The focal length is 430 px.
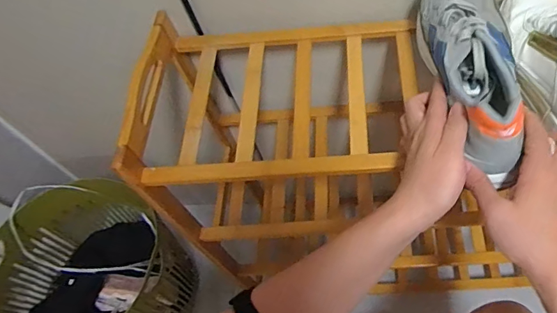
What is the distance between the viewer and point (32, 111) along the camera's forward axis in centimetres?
124.8

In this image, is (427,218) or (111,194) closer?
(427,218)

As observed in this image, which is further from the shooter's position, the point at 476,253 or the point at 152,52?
the point at 476,253

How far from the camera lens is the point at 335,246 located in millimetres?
415

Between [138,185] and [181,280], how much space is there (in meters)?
0.537

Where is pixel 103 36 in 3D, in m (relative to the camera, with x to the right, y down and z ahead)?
(-0.475, -0.336, 1.320)

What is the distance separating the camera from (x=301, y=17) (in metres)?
0.719

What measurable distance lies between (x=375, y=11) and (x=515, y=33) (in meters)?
0.250

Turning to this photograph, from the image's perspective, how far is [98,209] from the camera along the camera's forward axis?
1.080 m

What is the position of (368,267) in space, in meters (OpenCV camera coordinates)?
(0.087, 0.106, 0.403)

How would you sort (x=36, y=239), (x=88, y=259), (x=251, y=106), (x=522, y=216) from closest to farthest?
(x=522, y=216) < (x=251, y=106) < (x=36, y=239) < (x=88, y=259)

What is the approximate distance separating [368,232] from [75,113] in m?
1.165

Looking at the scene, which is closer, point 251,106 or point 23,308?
point 251,106

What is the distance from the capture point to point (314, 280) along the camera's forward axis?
1.353ft

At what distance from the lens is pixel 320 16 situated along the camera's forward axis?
2.335 ft

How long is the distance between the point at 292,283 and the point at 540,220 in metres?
0.233

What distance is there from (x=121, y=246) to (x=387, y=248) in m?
0.924

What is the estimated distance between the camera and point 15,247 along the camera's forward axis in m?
1.001

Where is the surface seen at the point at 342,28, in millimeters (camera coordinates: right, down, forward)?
(95, -186, 625)

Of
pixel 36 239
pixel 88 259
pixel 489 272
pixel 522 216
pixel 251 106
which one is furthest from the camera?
pixel 88 259

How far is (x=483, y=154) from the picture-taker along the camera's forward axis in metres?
0.402

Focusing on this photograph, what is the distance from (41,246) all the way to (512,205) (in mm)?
1008

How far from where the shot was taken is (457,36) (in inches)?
16.52
